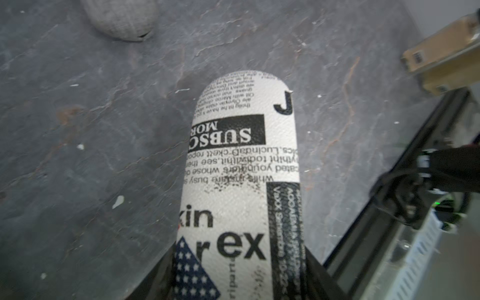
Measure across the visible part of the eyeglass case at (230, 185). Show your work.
True size: about 5.9 cm
Edges: (183, 185), (300, 185)
Size in the image = 300 - 183 = 117 px
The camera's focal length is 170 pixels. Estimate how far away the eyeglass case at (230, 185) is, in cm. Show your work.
Distance = focal length * true size / size in the image = 170 * 5.9 / 117 = 8.6 cm
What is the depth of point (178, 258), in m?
0.076
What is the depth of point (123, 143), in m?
0.155
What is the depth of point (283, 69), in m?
0.231
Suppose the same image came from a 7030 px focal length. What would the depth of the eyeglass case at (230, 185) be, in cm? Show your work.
Distance = focal length * true size / size in the image = 7030 * 5.9 / 117 = 354.5 cm
